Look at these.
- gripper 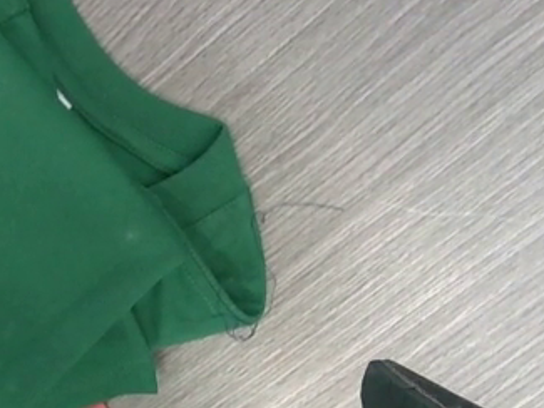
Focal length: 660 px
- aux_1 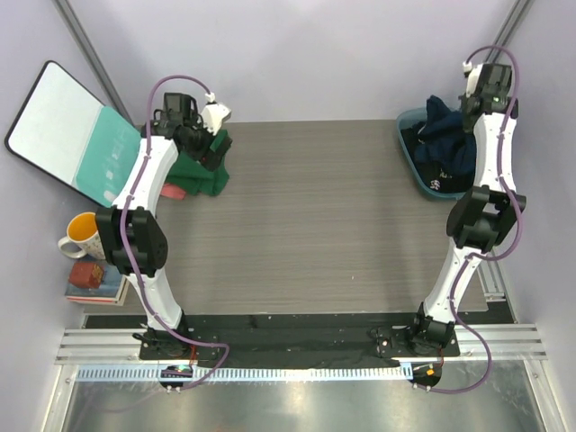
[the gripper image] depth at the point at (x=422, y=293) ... 31.8 cm
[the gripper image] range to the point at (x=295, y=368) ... 32.5 cm
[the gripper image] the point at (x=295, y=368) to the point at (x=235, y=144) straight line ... 11.4 cm
